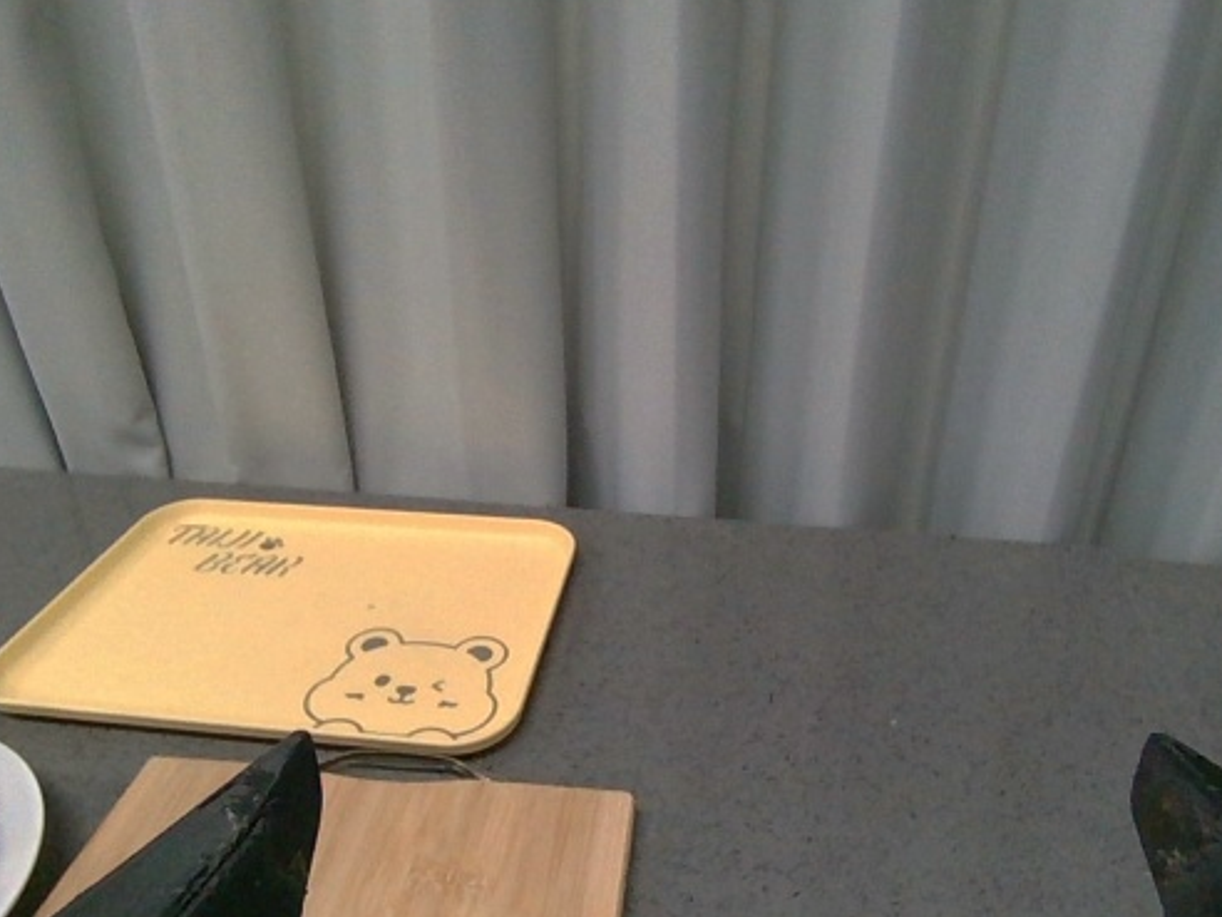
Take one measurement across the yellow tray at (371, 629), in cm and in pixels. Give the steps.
Physical span ≈ 30.7 cm
Edges: (48, 605), (544, 640)
Span in the image = √((544 − 48)² + (640 − 605)²) = 497 px
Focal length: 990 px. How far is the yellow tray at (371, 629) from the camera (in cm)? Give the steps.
Depth = focal length × physical span / span in the image = 990 × 30.7 / 497 = 61.2 cm
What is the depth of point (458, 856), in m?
0.424
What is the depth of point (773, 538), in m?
0.689
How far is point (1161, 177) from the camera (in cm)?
58.3
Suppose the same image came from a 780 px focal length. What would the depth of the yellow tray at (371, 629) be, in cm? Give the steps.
Depth = focal length × physical span / span in the image = 780 × 30.7 / 497 = 48.2 cm
